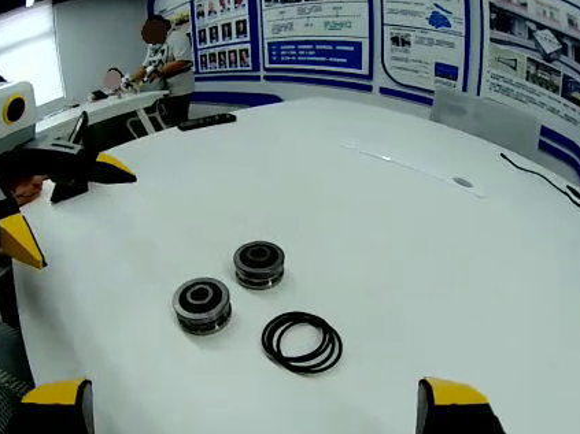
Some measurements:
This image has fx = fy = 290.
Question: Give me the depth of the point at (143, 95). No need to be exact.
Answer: about 1.8 meters

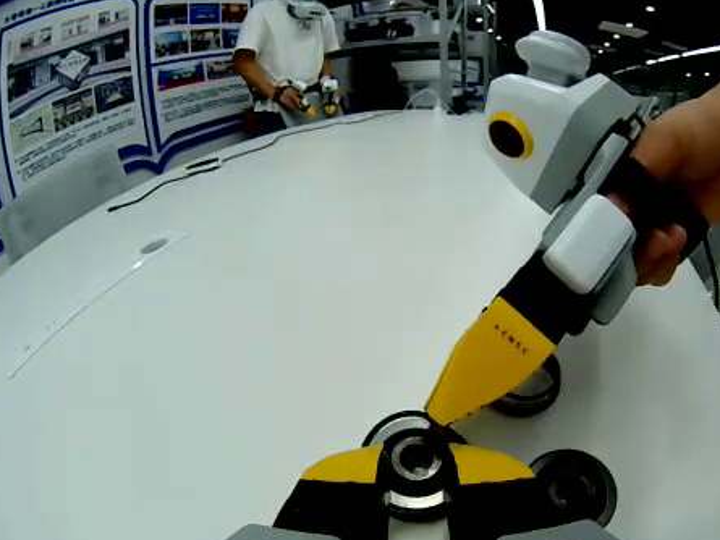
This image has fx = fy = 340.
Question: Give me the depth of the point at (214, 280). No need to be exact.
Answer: about 0.3 meters

